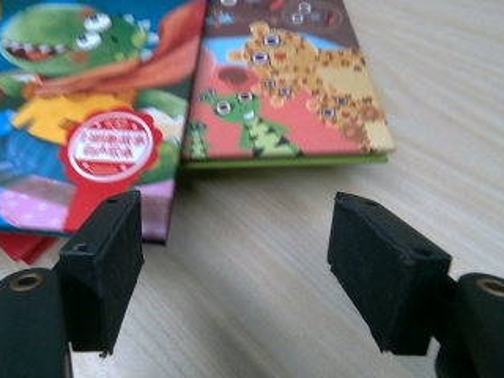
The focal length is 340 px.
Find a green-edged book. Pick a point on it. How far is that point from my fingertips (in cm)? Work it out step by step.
Where the fingertips would meet: at (229, 208), depth ≈ 11.2 cm
Green-edged book: at (287, 95), depth ≈ 14.4 cm
Forward = object depth − fingertip depth = 14.4 − 11.2 = 3.2 cm
Right of the fingertips ≈ 2.7 cm
Down from the fingertips ≈ -4.6 cm
Straight-line distance = √(forward² + right² + down²) = √(3.2² + 2.7² + (-4.6)²) = 6.2 cm
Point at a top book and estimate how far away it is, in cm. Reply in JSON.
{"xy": [29, 118], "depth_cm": 13.6}
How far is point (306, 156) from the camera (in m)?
0.132
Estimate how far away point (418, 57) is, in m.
0.193
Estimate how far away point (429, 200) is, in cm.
14.8
